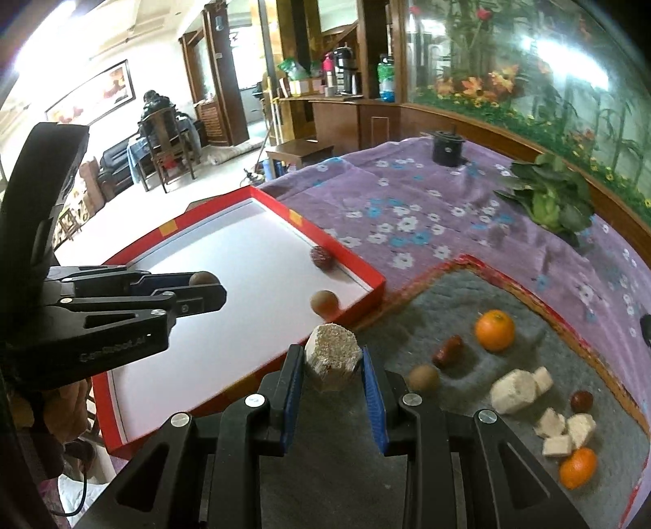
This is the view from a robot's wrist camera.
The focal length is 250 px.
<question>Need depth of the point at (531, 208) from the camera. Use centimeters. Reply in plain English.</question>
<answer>The point at (531, 208) is at a depth of 27.6 cm.</answer>
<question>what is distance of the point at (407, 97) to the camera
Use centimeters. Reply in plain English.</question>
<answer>The range from the camera to the point at (407, 97) is 106.5 cm.</answer>
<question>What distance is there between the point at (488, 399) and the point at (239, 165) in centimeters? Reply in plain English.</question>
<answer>The actual distance between the point at (488, 399) and the point at (239, 165) is close to 298.5 cm.</answer>
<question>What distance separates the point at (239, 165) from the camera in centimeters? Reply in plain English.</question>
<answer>The point at (239, 165) appears at a camera distance of 247.3 cm.</answer>
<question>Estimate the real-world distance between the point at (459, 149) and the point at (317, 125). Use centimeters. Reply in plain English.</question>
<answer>The point at (459, 149) and the point at (317, 125) sit about 141.8 cm from each other.</answer>
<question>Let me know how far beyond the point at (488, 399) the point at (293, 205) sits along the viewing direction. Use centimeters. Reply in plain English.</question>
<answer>The additional distance from the camera to the point at (293, 205), beyond the point at (488, 399), is 19.1 cm.</answer>
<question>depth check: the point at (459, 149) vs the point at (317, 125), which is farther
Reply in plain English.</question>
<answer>Between the point at (459, 149) and the point at (317, 125), the more distant from the lens is the point at (317, 125).</answer>
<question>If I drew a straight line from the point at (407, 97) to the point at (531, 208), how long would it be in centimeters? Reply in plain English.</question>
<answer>Between the point at (407, 97) and the point at (531, 208), the distance is 125.7 cm.</answer>
